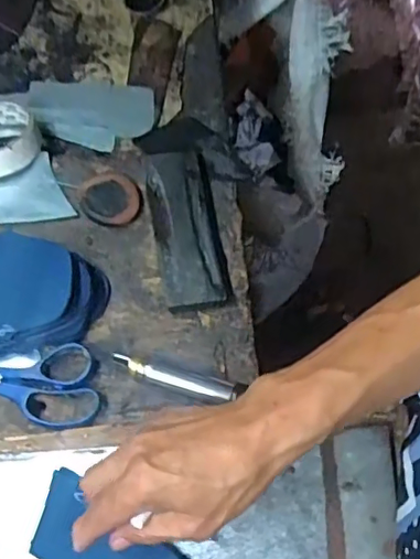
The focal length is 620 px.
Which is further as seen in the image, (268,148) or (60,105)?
(268,148)

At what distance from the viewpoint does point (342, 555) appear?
1.375ft

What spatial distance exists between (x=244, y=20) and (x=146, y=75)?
258 millimetres

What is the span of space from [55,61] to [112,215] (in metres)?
0.21

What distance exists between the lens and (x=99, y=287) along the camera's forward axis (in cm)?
56.1

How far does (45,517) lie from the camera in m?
0.45

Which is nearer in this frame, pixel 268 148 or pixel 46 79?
pixel 46 79

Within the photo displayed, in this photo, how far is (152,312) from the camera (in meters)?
0.55

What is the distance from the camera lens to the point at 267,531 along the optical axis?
1.429 ft

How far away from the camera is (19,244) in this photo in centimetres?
54.2

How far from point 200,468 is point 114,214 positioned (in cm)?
30.3

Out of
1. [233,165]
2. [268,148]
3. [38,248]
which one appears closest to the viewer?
[38,248]

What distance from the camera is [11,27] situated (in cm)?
70.7

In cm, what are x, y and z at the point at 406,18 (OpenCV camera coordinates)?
(51.9, -66.7, 175.9)

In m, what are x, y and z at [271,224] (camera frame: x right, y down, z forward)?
(0.088, -0.072, 0.899)

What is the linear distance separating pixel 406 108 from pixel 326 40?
2.646 ft

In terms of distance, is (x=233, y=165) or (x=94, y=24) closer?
(x=233, y=165)

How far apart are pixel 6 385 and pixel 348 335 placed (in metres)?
0.30

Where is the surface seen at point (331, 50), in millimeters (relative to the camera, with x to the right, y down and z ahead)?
(161, -291, 875)

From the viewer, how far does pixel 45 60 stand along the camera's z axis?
693 millimetres

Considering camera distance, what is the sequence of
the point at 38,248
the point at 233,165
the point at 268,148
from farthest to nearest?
the point at 268,148 → the point at 233,165 → the point at 38,248

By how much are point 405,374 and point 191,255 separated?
0.798 feet

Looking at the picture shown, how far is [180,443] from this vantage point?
34.9 cm
